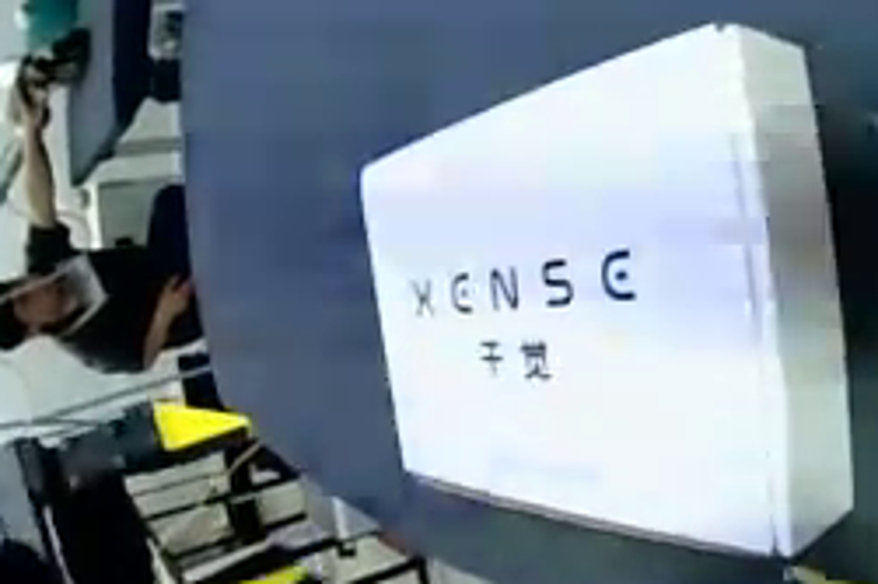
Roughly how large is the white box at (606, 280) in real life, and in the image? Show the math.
True size ≈ 14.9 cm
Endpoints: (576, 74), (644, 534)
Size in pixels = √((644 - 576)² + (534 - 74)²) = 465 px
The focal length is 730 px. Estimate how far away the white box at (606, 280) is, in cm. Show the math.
Distance from the camera = focal length × true size / size in pixels = 730 × 14.9 / 465 = 23.4 cm
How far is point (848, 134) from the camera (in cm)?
19.6
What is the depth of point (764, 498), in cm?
19.1
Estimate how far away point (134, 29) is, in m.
1.13
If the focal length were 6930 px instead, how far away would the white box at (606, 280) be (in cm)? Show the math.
Distance from the camera = focal length × true size / size in pixels = 6930 × 14.9 / 465 = 222.1 cm
